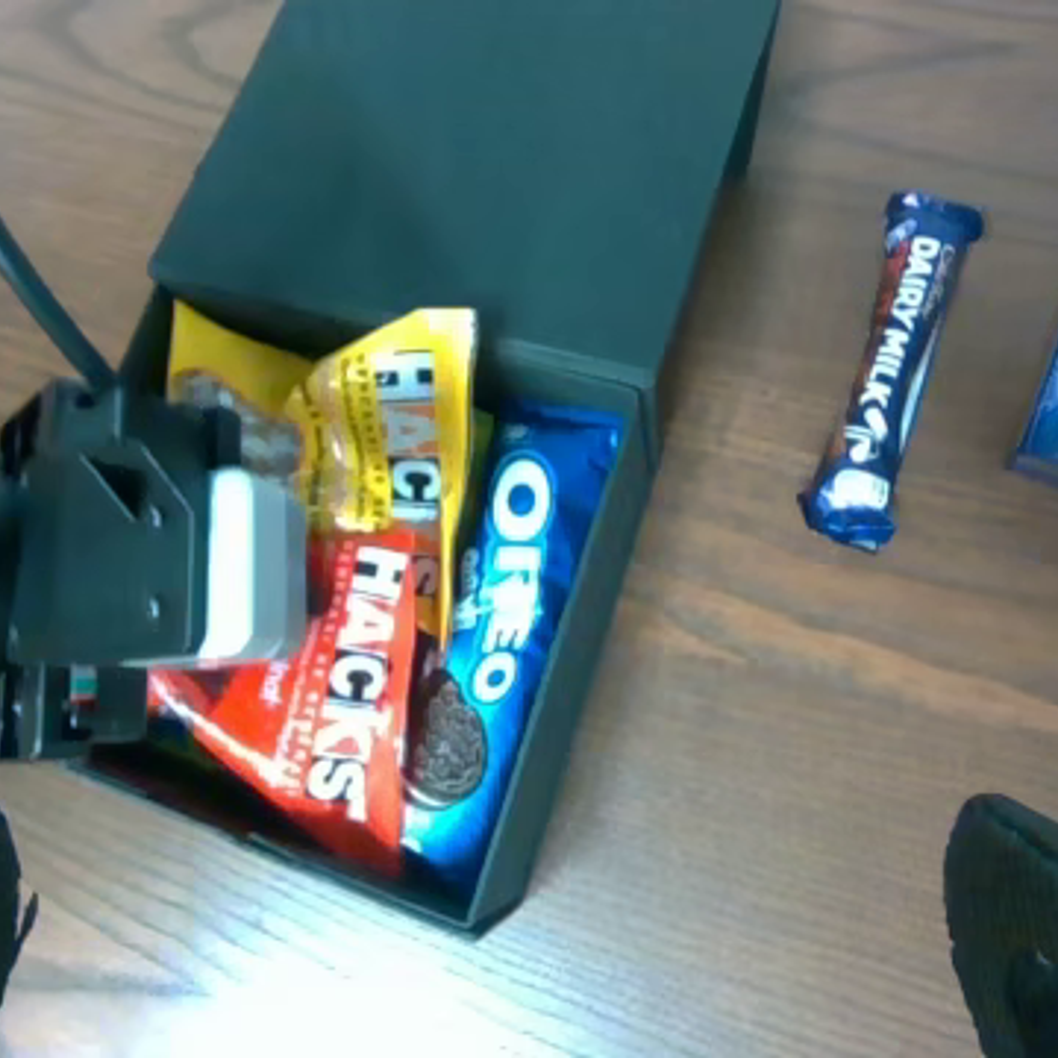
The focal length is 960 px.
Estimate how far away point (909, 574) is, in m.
0.357
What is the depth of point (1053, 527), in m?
0.350
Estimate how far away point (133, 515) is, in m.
0.214
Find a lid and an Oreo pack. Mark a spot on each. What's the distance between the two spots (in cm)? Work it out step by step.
Lid: pixel (471, 148), depth ~ 35.4 cm
Oreo pack: pixel (551, 454), depth ~ 33.8 cm
Offset in the image plane ~ 11.8 cm
Depth offset = 35.4 - 33.8 = 1.6 cm
Distance = sqrt(offset in the image plane**2 + depth offset**2) = sqrt(11.8**2 + 1.6**2) = 11.9 cm
